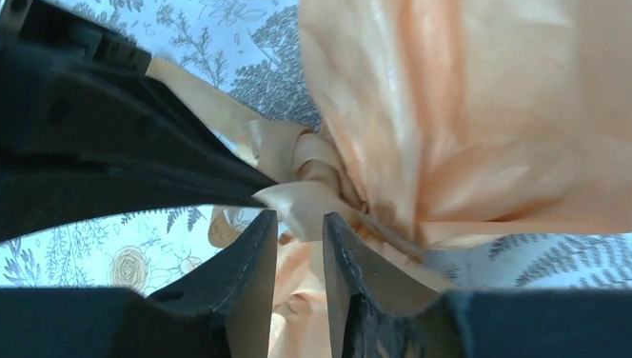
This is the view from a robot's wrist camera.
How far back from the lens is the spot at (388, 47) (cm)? 16.4 cm
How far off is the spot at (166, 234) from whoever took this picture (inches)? 11.4 in
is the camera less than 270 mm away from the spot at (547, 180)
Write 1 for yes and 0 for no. 1
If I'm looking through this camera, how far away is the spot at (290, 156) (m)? 0.200 m
